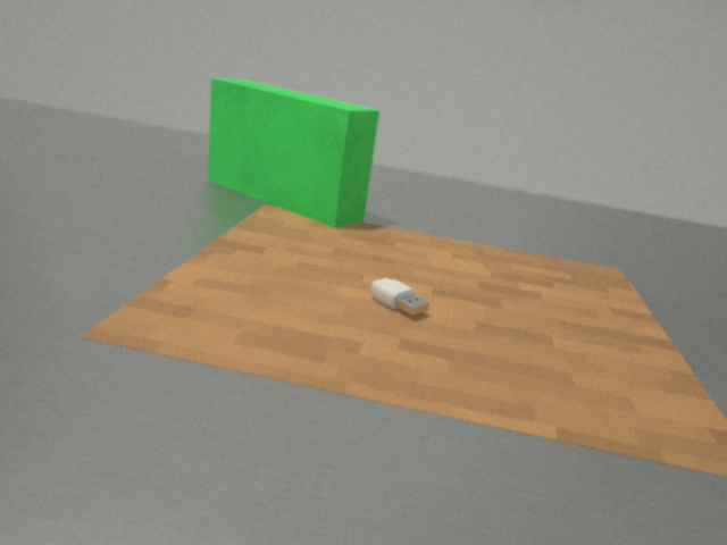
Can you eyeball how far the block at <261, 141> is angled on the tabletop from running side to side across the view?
about 38 deg
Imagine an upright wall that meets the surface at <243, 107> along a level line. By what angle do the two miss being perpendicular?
about 90 deg
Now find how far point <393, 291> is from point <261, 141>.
about 19.7 cm
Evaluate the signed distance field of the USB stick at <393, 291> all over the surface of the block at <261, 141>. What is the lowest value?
about 10.7 cm
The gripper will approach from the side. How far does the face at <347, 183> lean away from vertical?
about 0 deg
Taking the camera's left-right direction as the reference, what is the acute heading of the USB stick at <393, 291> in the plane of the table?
about 47 deg
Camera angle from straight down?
about 69 deg
